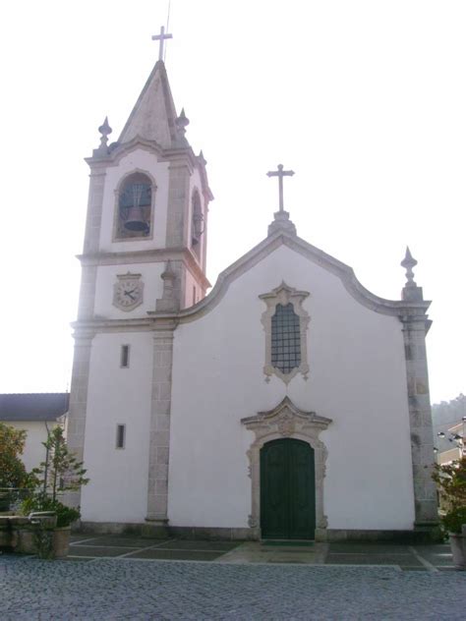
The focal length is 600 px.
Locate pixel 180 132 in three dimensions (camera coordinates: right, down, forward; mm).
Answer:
(-1851, -6281, 21250)

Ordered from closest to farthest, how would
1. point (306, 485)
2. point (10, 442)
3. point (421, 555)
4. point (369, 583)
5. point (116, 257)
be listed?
point (369, 583) → point (421, 555) → point (306, 485) → point (116, 257) → point (10, 442)

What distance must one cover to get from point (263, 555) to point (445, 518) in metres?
4.08

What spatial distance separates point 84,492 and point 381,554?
29.1 feet

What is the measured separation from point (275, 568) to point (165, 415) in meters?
6.95

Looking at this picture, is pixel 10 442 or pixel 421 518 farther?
pixel 10 442

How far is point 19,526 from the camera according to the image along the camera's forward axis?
12.9 metres

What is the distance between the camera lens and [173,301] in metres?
18.8

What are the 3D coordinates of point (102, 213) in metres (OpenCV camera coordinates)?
(-4.52, -3.36, 20.97)

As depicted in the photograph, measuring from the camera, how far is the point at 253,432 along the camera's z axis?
16.9m

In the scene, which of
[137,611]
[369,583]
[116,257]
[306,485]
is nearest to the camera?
[137,611]

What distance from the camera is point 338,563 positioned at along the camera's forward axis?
40.1 feet

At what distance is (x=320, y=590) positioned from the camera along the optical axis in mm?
9422

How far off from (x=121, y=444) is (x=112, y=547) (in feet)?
12.8

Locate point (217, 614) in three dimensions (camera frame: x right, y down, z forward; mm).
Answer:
(-196, 3916, 7770)

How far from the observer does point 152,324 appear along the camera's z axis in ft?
61.5

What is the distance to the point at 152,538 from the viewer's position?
16.5 m

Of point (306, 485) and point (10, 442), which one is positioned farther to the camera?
point (10, 442)

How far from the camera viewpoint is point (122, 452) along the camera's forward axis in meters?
18.0

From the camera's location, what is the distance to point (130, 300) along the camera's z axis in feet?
64.3

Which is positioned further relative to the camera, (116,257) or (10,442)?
(10,442)

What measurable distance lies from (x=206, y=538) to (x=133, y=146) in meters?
13.2

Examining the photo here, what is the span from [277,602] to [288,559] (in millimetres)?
4544
